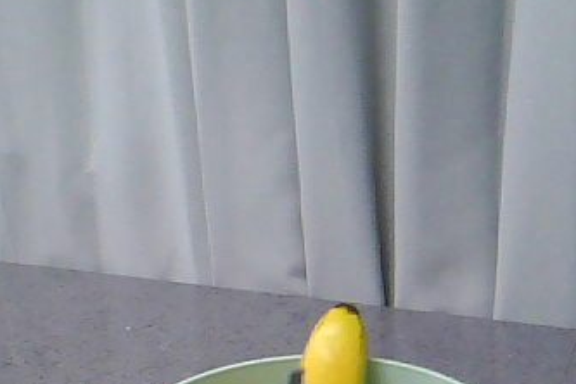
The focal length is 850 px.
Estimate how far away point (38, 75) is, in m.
0.978
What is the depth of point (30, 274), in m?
1.033
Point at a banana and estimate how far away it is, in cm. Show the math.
Position in the image: (336, 352)
Endpoints: (301, 364), (366, 373)
Size in the image = √((366 − 301)² + (373 − 364)²) = 66 px
Real size ≈ 3.7 cm
Depth = focal length × real size / size in the image = 850 × 3.7 / 66 = 47.7 cm
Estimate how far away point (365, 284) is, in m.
0.866
